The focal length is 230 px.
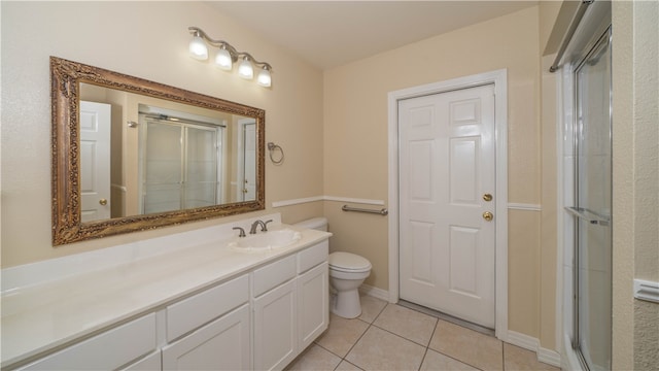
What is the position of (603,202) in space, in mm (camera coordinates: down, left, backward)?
(76, -1230, -1029)

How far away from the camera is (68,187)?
106cm

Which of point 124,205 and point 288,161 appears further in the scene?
point 288,161

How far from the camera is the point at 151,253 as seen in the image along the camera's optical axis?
4.27 feet

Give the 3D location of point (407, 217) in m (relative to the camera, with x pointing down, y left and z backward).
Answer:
(0.31, -0.75, -2.21)

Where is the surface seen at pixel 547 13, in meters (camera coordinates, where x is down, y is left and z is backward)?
(-1.03, -1.31, -1.39)

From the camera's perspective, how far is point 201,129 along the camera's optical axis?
5.21 ft

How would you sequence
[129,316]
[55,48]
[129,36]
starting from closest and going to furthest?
[129,316] < [55,48] < [129,36]

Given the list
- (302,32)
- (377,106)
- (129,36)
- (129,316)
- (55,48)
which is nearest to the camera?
(129,316)

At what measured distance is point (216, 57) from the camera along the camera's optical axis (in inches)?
62.5

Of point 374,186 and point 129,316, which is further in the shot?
point 374,186

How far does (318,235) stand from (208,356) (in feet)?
2.96

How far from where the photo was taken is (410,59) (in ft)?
6.86

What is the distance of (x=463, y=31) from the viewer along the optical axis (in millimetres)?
1850

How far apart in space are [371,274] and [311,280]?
1.00 meters

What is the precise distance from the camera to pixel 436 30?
189 cm

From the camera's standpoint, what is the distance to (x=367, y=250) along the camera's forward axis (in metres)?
2.38

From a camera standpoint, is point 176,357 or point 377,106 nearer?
point 176,357

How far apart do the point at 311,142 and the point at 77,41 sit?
5.64 feet

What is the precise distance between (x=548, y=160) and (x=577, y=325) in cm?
100

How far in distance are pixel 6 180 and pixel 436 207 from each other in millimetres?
2536

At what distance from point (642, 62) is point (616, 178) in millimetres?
311

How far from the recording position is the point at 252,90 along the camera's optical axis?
188cm
